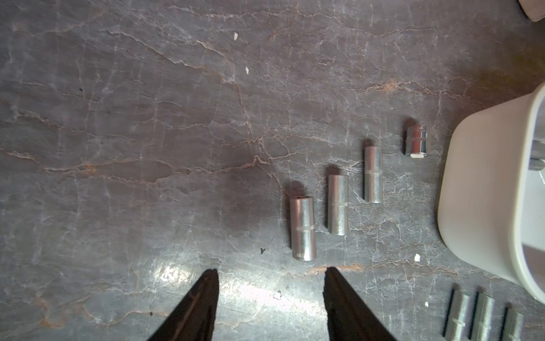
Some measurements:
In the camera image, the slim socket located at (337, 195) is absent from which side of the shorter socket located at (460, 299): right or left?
Right.
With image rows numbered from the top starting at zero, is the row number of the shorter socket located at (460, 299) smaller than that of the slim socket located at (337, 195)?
No.
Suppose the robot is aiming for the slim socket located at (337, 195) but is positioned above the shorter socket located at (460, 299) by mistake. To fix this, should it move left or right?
Left.
